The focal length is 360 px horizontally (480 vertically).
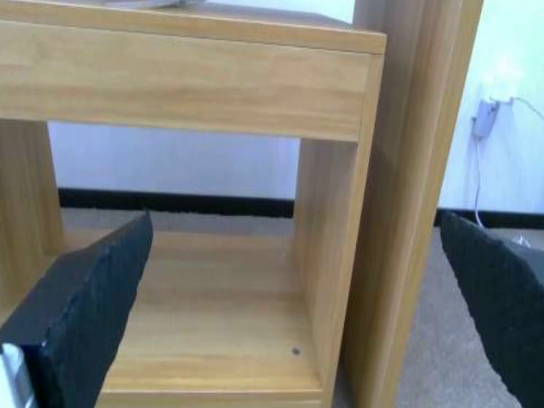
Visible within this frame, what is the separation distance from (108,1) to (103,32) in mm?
56

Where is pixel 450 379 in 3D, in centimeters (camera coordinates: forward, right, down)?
(72.1, 36.7, 27.3)

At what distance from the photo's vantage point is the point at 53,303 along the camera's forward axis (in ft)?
0.246

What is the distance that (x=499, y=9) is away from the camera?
1022 mm

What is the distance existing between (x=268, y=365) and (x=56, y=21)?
0.464m

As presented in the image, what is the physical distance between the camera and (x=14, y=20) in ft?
1.163

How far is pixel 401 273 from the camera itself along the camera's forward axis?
0.491 m

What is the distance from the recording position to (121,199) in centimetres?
113.2

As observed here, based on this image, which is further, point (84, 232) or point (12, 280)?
point (84, 232)

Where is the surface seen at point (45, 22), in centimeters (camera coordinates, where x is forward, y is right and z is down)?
(35.7, -22.7, -13.6)

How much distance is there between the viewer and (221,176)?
3.755 ft

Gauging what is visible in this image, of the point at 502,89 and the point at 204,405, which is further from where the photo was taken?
the point at 502,89

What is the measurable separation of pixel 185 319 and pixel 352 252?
0.342m

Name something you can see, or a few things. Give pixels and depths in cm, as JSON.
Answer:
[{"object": "cabinet", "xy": [136, 80], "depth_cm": 38.3}]

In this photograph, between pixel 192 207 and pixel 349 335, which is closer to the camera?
pixel 349 335

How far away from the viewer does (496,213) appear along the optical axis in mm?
1234

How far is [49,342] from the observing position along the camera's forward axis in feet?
0.220

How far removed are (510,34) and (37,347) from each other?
4.206 ft
